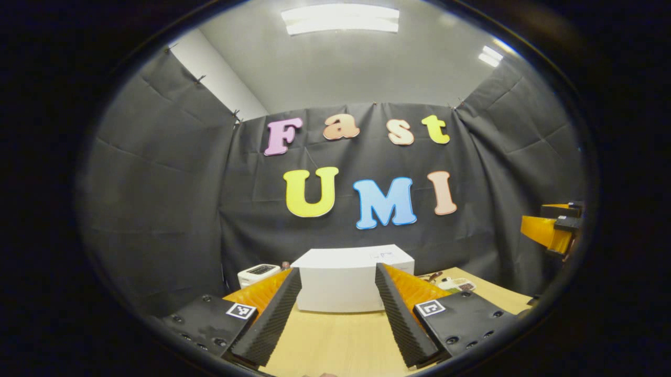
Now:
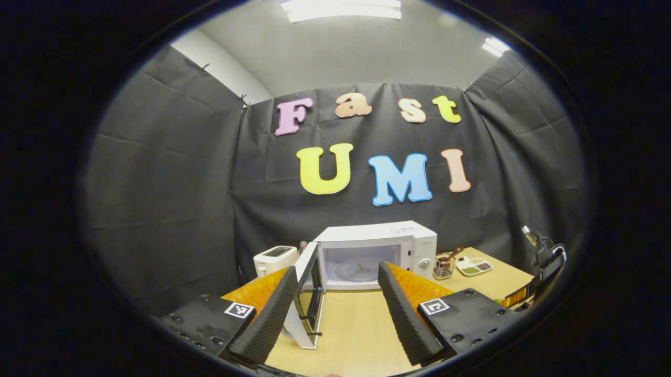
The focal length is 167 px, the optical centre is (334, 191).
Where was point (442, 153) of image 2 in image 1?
[429, 176]
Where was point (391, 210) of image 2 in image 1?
[374, 233]
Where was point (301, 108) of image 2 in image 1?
[290, 128]
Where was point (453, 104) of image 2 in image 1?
[442, 124]
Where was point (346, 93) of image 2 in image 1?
[336, 114]
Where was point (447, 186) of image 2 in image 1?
[433, 209]
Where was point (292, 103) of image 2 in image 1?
[282, 122]
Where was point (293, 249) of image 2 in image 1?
[277, 268]
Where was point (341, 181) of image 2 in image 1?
[325, 205]
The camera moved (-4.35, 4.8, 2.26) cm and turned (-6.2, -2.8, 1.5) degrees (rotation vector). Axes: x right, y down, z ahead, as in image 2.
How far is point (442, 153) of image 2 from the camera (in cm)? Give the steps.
Match in image 1: (429, 176)
Lens distortion: too large to triangulate
Depth by eye ≈ 93.5 cm
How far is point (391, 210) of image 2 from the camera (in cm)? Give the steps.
Match in image 1: (374, 233)
Lens distortion: too large to triangulate
Depth by eye ≈ 94.4 cm
